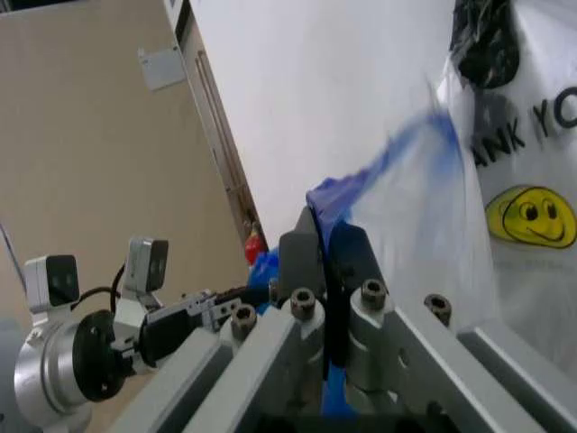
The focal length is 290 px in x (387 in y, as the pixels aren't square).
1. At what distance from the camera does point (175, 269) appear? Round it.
84 inches
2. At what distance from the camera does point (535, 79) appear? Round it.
13 inches
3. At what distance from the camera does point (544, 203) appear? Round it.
14 inches
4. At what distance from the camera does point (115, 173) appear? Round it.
79 inches
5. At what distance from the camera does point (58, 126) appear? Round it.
73 inches
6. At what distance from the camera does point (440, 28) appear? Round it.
17 inches
